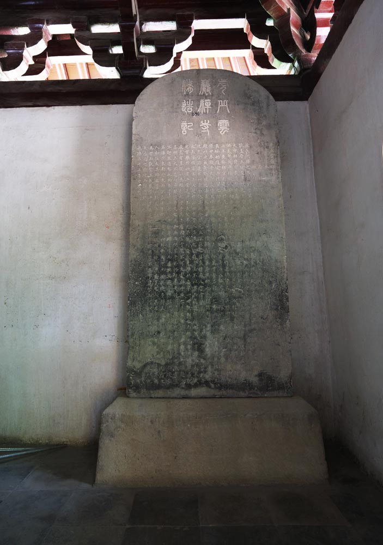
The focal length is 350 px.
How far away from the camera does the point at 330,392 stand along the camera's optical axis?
2.34m

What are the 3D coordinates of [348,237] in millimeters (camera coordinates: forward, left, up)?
(2105, -947, 209)

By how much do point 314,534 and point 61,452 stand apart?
154 centimetres

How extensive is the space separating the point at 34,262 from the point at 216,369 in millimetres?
1502

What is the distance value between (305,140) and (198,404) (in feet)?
6.78

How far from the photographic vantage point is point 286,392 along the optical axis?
2055mm

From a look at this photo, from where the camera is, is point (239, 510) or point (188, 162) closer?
point (239, 510)

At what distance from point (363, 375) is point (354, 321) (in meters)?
0.30

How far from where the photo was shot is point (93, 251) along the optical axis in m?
2.53

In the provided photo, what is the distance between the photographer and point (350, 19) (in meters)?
2.05

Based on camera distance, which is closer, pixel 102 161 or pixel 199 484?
pixel 199 484

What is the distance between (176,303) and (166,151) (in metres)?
1.04

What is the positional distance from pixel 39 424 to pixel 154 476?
987 mm

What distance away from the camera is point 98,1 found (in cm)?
284

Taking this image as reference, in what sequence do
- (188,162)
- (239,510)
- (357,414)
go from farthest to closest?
(188,162) → (357,414) → (239,510)

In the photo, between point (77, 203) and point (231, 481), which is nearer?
point (231, 481)

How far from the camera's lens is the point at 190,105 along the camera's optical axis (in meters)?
2.46

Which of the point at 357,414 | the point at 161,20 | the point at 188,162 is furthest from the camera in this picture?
the point at 161,20

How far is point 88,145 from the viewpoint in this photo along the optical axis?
269 cm

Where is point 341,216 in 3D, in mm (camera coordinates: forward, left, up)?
(2188, -943, 354)

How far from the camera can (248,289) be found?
2178 millimetres

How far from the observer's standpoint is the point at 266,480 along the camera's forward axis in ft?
5.84

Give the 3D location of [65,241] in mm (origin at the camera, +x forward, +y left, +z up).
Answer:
(2543, 921, 228)
